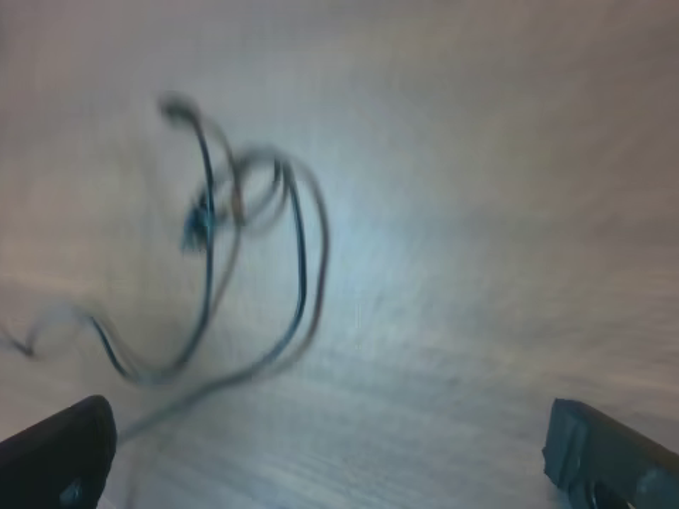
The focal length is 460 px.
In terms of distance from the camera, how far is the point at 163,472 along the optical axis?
0.260 metres

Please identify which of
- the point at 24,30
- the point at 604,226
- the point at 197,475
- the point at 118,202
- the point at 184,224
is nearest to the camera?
the point at 604,226

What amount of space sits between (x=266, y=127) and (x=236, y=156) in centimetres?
2.5

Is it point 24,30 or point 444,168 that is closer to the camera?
point 444,168

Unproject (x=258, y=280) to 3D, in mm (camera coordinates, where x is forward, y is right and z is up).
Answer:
(233, -41, -13)

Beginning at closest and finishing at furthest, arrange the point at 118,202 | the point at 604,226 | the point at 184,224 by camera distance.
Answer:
the point at 604,226 → the point at 184,224 → the point at 118,202

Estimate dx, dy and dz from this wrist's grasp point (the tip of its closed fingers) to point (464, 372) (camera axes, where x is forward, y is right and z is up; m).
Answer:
(0.073, 0.046, -0.009)

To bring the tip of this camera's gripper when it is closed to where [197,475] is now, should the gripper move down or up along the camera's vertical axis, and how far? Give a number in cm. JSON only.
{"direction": "down", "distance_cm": 8.3}

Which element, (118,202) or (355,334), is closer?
(355,334)

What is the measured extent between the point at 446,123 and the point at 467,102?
0.011 meters

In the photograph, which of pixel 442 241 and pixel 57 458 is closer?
pixel 57 458

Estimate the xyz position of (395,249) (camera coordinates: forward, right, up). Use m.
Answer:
(0.191, 0.023, 0.002)

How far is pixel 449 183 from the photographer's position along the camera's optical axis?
18.0 cm

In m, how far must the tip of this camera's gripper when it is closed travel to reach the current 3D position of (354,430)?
0.105

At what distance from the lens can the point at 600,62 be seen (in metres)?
0.154

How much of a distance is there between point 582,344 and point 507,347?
24mm

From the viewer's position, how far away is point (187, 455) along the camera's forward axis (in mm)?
249

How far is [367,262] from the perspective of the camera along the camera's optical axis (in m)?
0.198

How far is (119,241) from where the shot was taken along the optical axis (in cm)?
31.3

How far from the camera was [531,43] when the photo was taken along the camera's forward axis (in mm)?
168

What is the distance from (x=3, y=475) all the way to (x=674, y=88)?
0.189m

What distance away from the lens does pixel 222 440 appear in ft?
0.772

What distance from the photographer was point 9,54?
1.582 feet

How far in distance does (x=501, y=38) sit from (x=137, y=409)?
0.277 m

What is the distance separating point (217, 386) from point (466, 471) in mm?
135

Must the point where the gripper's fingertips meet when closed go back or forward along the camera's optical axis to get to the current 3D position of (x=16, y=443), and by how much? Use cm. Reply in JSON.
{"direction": "back", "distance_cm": 2.5}

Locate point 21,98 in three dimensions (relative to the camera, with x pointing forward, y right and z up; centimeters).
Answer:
(44.7, -31.3, 15.4)
